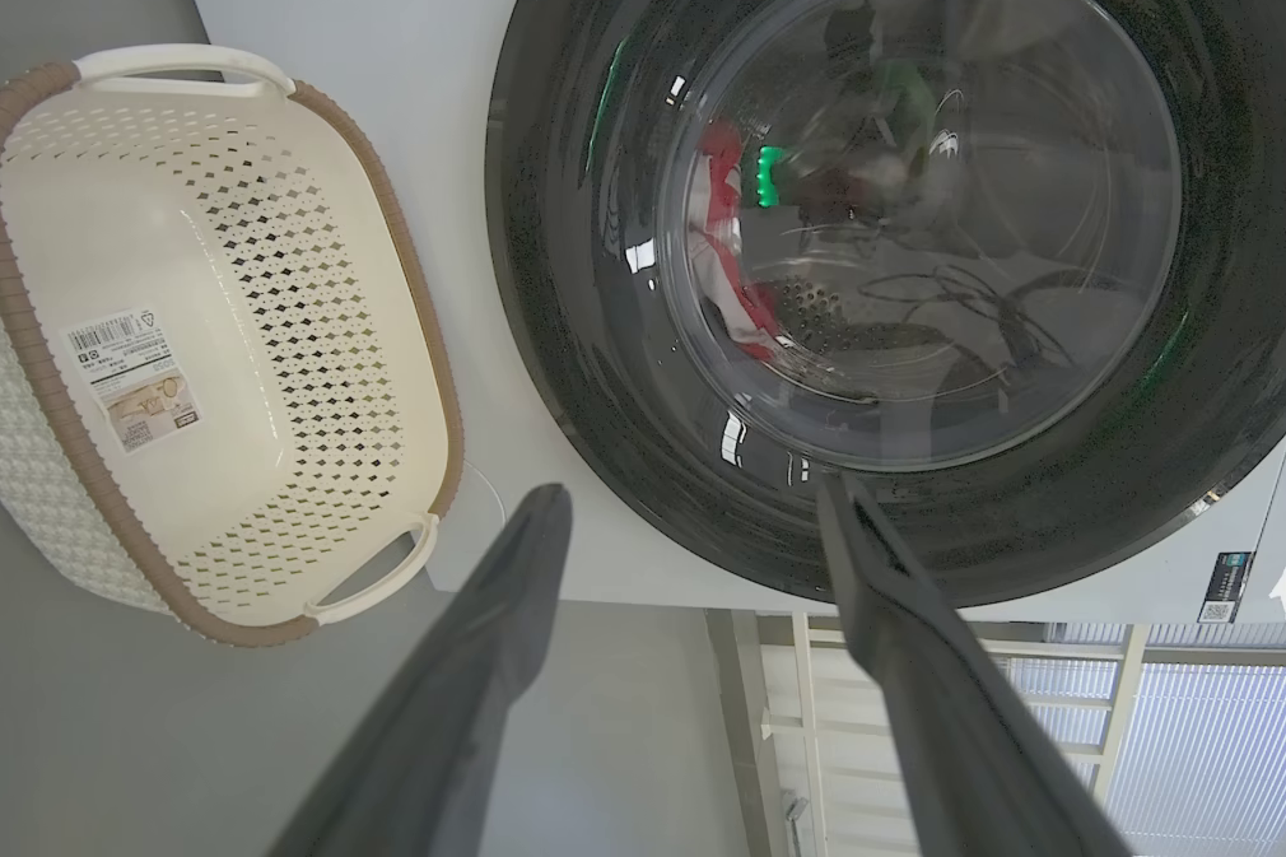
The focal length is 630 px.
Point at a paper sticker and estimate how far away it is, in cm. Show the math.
Pixel: (138, 383)
Endpoints: (105, 319), (164, 436)
Size in pixels = sqrt((164 - 105)**2 + (436 - 319)**2) = 131 px
Physical size ~ 7.3 cm
Depth = focal length * physical size / size in pixels = 630 * 7.3 / 131 = 35.1 cm
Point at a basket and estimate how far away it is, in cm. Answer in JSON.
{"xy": [167, 313], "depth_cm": 37.2}
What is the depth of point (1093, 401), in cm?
35.1
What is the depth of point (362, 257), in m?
0.403
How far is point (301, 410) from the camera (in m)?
0.440
